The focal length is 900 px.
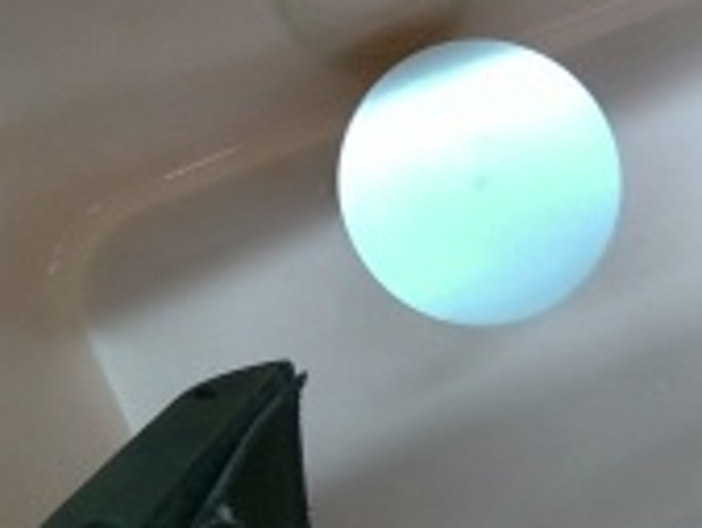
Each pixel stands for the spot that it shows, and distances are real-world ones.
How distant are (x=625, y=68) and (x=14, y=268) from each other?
0.124 m

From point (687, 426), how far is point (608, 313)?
30mm

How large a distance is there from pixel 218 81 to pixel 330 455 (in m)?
0.075

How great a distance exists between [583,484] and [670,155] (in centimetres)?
7.0

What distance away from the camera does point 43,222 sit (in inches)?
7.33

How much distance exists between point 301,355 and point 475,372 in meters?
0.035

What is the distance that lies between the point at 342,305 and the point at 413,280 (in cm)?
5.6

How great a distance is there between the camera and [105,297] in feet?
0.612

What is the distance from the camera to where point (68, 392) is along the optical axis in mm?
185

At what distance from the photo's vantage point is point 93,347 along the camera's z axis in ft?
0.612

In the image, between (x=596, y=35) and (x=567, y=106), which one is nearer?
(x=567, y=106)

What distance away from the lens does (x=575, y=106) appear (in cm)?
12.8

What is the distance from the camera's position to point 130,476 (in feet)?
0.256

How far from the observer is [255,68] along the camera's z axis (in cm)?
18.3

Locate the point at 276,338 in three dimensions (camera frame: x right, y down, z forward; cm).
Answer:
(-1.4, 1.5, 18.5)

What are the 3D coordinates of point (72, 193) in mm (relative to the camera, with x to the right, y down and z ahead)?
(-51, -13, 186)

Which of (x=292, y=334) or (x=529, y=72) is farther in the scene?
(x=292, y=334)

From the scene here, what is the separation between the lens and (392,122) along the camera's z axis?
129 mm

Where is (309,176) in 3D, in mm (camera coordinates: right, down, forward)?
(-7, -17, 184)

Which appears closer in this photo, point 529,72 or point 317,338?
point 529,72

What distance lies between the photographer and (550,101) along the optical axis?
0.419ft
